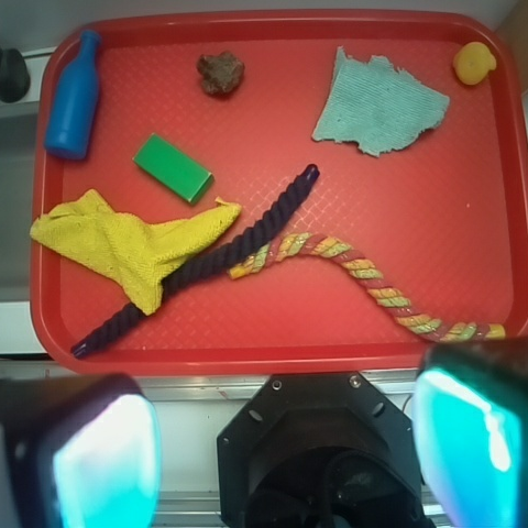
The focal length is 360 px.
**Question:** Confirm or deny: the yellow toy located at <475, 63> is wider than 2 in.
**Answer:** No.

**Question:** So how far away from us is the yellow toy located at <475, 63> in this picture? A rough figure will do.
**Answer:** About 31 cm.

